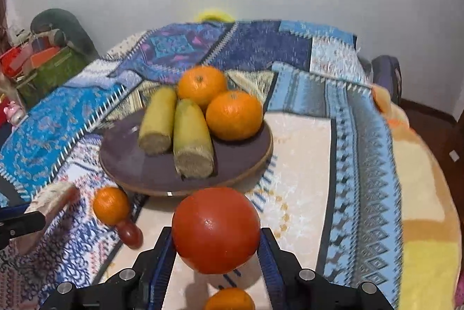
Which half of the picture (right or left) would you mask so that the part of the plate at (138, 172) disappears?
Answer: Left.
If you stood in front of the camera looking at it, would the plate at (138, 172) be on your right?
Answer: Yes.
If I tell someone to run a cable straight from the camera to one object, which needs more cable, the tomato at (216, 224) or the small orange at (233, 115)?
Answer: The small orange.
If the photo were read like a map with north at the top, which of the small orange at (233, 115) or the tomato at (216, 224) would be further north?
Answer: The small orange.
